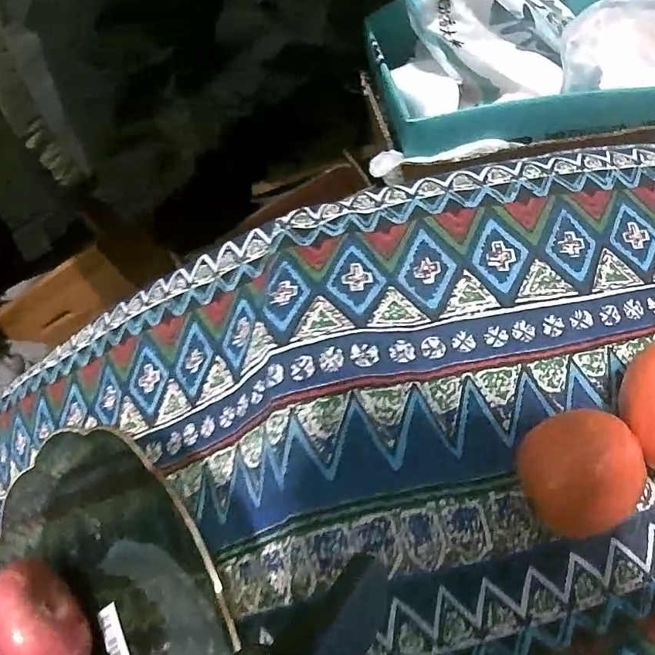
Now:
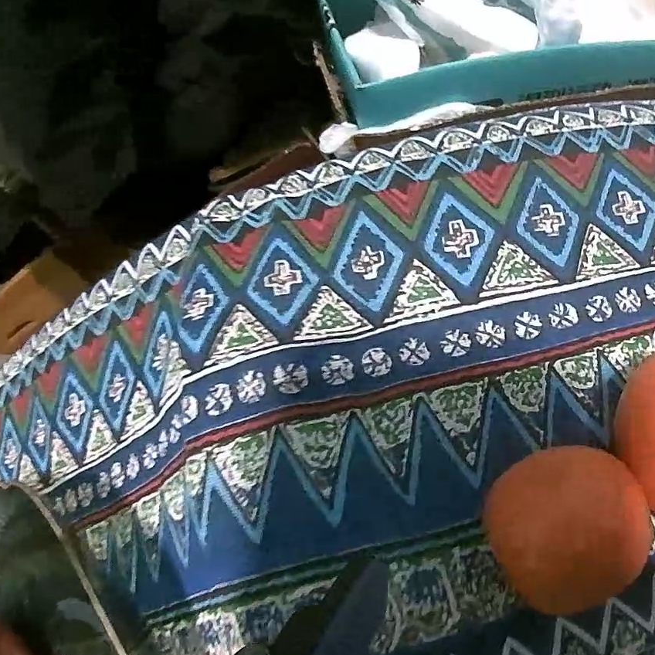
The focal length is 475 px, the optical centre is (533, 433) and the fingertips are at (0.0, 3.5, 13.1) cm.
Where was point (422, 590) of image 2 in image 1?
[463, 523]
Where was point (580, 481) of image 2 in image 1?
[591, 441]
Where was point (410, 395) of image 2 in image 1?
[459, 374]
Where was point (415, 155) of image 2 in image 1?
[464, 186]
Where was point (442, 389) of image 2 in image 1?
[485, 371]
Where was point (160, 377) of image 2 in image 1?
[241, 352]
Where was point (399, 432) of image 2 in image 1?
[450, 401]
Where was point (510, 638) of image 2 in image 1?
[531, 567]
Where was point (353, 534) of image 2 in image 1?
[410, 477]
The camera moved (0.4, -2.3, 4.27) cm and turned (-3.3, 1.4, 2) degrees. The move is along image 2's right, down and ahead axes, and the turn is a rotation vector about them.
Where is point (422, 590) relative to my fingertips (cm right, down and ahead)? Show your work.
In image 1: (463, 523)
Lens distortion: too large to triangulate
Depth: about 13.7 cm
Right of the camera: about -3.4 cm
Down from the camera: about 4.8 cm
From the fingertips = (right, down, depth) - fingertips = (-3.4, 4.8, 13.7) - (0.0, 3.5, 13.1) = (-3.4, 1.3, 0.6) cm
Would closing now pinch that exact spot? maybe
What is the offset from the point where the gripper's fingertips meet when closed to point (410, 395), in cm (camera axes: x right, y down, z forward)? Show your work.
In image 1: (459, 374)
Lens distortion: small
Corrected for the turn = (459, 374) rotated by (3.3, -1.4, -2) degrees = (444, 349)
Parallax in y = 349 - 395 = -46 px
Pixels from centre = 349 - 433 = -84 px
Depth = (focal length * move down - pixels from centre * move ahead) / parallax = (475 * (-2.3) - (-84) * 4.27) / (-46) = (-1092.5 - (-358.68)) / (-46) = -733.82 / (-46) = 16.0 cm
Right of the camera = (x - centre x) * depth / focal length = (410 - 533) * 16.0 / 475 = -4.1 cm
Down from the camera = (y - centre y) * depth / focal length = (395 - 433) * 16.0 / 475 = -1.3 cm
From the fingertips = (right, down, depth) - fingertips = (-4.1, -1.3, 16.0) - (0.0, 3.5, 13.1) = (-4.1, -4.8, 2.9) cm
Would closing now pinch that exact spot? no
